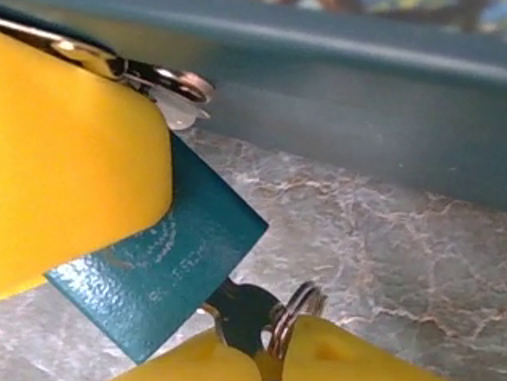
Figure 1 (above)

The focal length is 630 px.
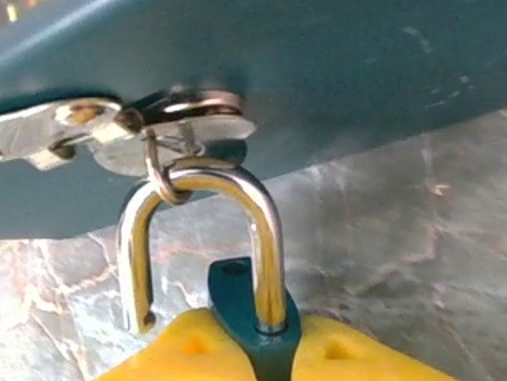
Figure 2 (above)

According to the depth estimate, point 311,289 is 12 centimetres from the camera.
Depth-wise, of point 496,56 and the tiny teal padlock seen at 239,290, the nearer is point 496,56.
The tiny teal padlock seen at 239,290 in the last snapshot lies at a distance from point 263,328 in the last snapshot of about 1 centimetre.
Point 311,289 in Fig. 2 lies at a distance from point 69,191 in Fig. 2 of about 5 centimetres.
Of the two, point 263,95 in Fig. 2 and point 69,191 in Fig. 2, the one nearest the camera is point 263,95 in Fig. 2.
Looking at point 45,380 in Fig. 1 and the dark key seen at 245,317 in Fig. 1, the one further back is point 45,380 in Fig. 1.
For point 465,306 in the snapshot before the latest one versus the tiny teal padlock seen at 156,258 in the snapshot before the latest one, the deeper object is point 465,306 in the snapshot before the latest one.
